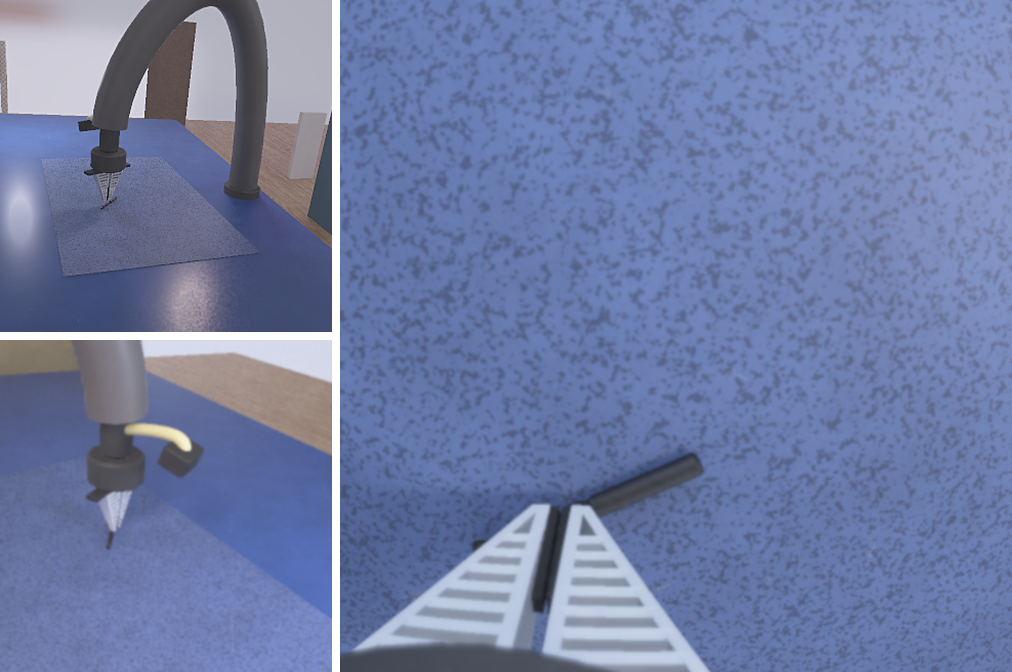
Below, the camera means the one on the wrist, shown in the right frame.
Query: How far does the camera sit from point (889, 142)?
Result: ~13.5cm.
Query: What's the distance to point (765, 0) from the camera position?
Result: ~12.3cm.
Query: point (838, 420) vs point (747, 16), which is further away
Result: Point (838, 420).
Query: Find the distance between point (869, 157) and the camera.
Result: ~13.6cm.
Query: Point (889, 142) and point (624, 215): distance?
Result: ~6.5cm.
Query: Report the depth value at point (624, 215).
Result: ~13.6cm.
